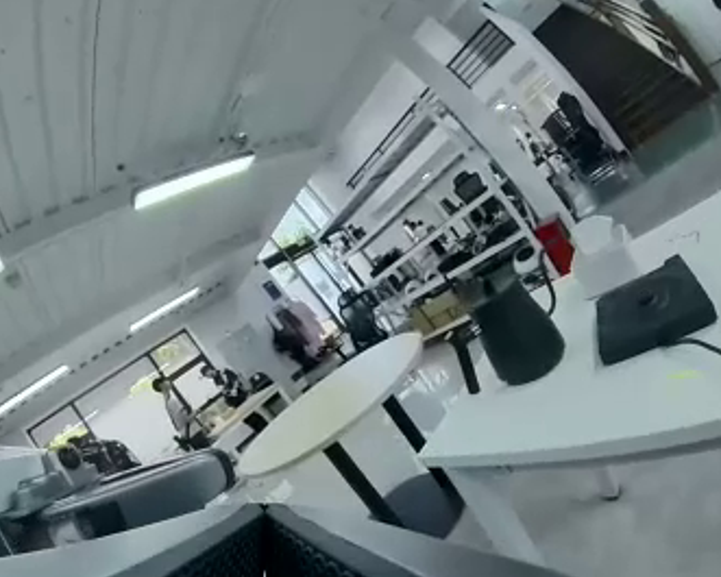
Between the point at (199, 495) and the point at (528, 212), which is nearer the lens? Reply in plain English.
The closer one is the point at (199, 495).
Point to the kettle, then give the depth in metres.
(521, 334), 0.54 m
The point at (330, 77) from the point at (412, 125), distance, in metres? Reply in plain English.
Estimated: 1.05 m.
